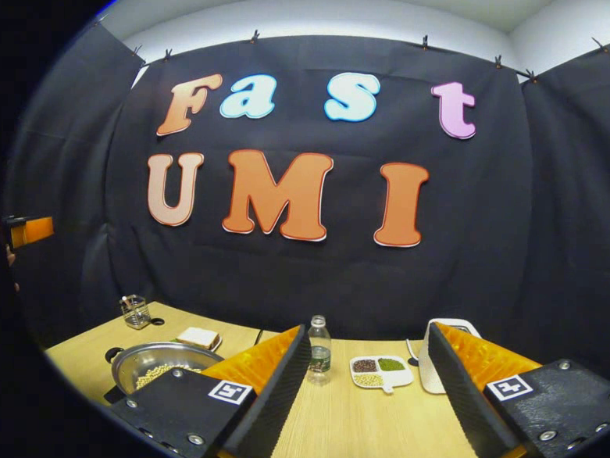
Which is at less depth: point column 294, row 282 or the divided dish near column 380, row 372?
Answer:
The divided dish near column 380, row 372
Which is at less depth: point column 384, row 380 or point column 377, row 240?
Answer:
Point column 384, row 380
Which is at less depth: point column 557, row 95 or point column 536, row 105?
Answer:
Point column 557, row 95
What is the distance between the camera and point column 480, row 330 (centimetres)?
Answer:
69.5 centimeters
Need depth of point column 435, row 70 from the camera. [centimetres]
Answer:
67.9 centimeters
Compute the norm of the vector from the divided dish near column 380, row 372 to point column 294, row 282. [centimetres]
Answer:
41.0 centimeters
Length of the straight line joining point column 536, row 105 and point column 377, row 240 (centimetres)?
Answer:
93.0 centimeters
